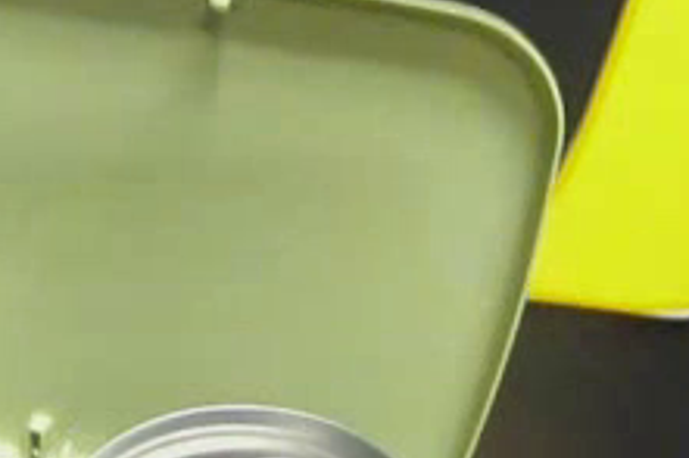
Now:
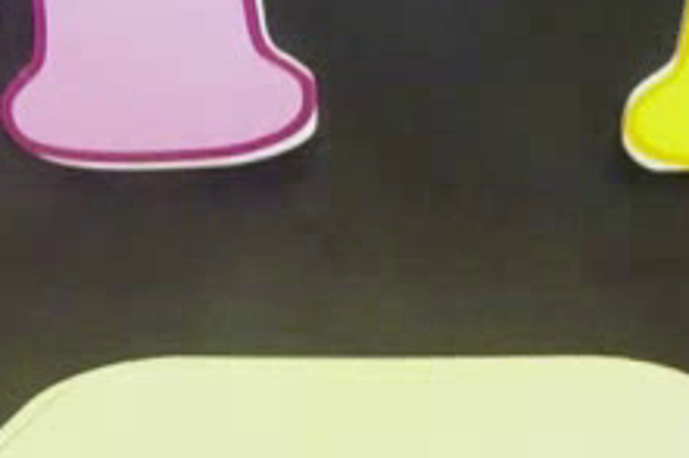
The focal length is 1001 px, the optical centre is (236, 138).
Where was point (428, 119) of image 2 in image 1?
hidden
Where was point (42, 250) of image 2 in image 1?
out of view
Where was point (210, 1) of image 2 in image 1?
hidden
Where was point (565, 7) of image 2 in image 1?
hidden
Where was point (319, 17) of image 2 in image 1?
hidden
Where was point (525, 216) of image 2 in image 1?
hidden
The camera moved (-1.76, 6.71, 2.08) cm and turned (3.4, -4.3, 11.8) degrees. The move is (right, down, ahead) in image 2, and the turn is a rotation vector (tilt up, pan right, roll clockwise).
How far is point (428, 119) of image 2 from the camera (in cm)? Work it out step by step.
Match in image 1: hidden, so can't triangulate
Depth by eye ≈ 46.3 cm
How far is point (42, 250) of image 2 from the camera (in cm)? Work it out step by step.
Match in image 1: out of view, so can't triangulate
Depth by eye ≈ 50.3 cm
